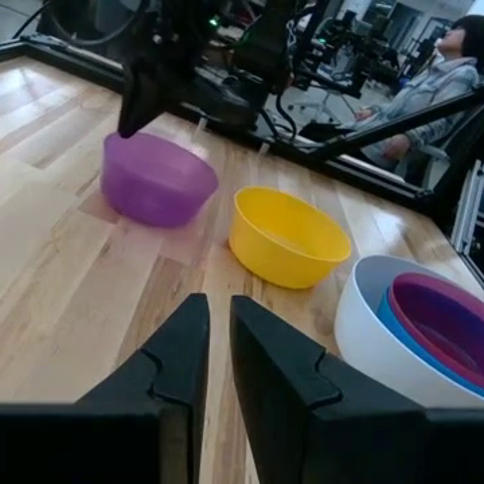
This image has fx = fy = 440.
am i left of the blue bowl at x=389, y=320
Yes.
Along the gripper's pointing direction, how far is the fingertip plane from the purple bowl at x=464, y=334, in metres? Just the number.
0.234
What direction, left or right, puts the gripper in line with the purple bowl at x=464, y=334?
right
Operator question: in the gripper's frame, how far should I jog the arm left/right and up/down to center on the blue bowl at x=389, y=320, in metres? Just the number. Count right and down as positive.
[0.143, 0.106]
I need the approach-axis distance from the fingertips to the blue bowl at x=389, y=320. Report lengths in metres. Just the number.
0.188
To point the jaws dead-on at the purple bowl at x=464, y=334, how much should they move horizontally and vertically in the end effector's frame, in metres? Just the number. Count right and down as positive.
[0.236, 0.146]
